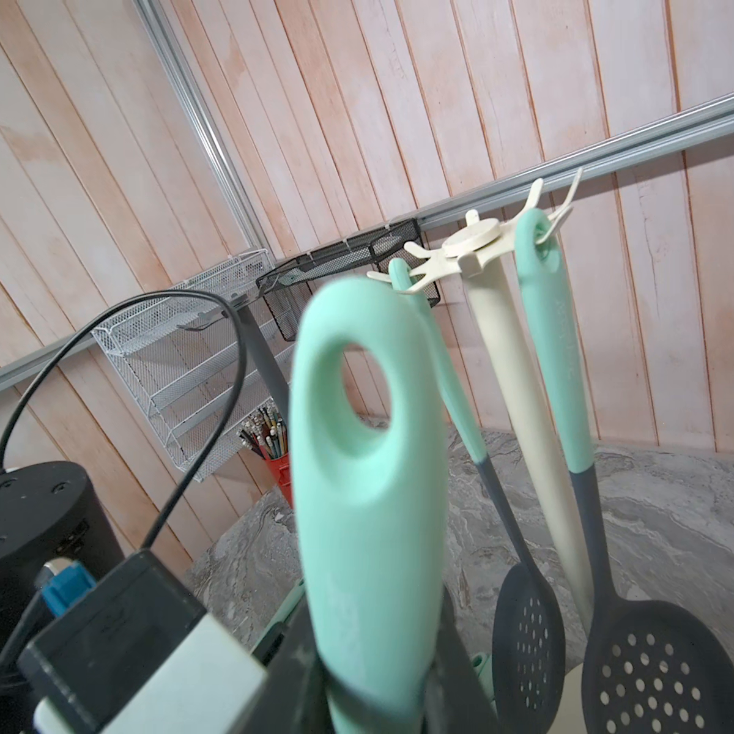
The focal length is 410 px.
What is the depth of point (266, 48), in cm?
71.3
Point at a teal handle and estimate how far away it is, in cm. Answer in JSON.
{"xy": [544, 281], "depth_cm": 15.5}
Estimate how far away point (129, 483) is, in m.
0.77
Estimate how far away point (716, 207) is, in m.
0.44
